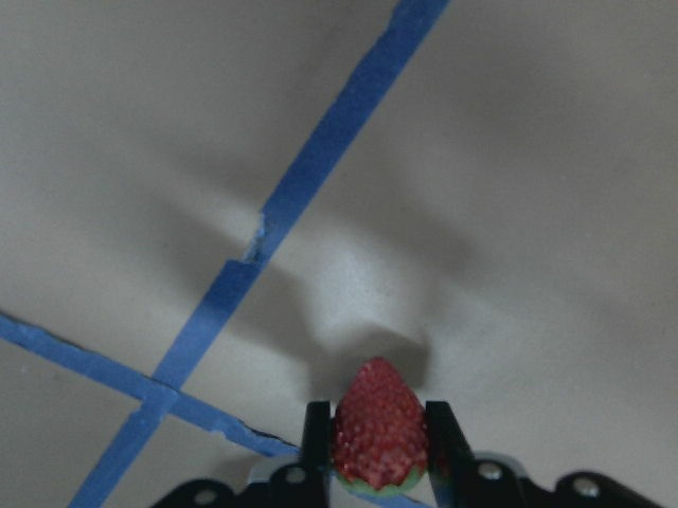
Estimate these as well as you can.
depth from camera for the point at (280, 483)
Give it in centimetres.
The depth is 11.0 centimetres.

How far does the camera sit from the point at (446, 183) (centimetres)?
13.2 centimetres.

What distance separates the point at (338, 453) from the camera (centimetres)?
13.8 centimetres from the camera.

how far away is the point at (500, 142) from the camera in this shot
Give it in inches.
Close to 5.1 inches.

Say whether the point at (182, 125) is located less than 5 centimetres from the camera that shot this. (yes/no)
no

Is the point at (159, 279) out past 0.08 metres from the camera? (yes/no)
yes

